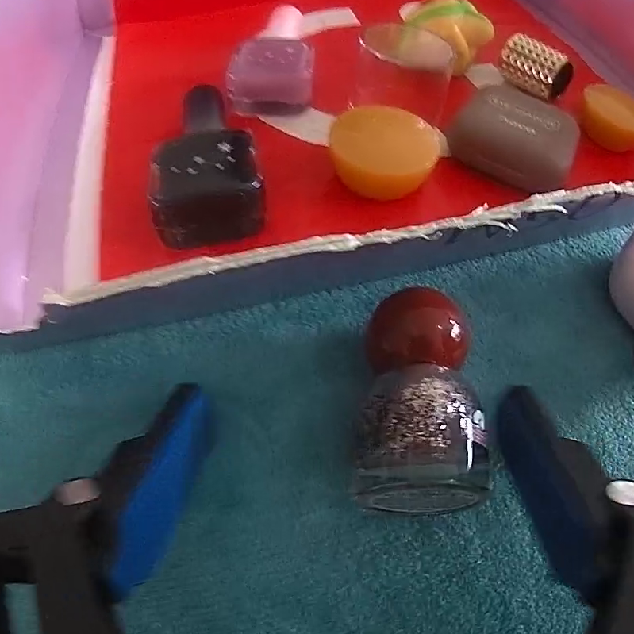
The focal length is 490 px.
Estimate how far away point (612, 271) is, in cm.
14.4
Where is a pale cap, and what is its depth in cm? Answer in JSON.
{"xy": [285, 21], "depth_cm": 21.2}
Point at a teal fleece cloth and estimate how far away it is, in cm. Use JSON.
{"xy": [274, 632], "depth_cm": 8.7}
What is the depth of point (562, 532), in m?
0.071
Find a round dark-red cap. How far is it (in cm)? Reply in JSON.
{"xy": [418, 330], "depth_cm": 12.0}
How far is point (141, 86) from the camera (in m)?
0.202
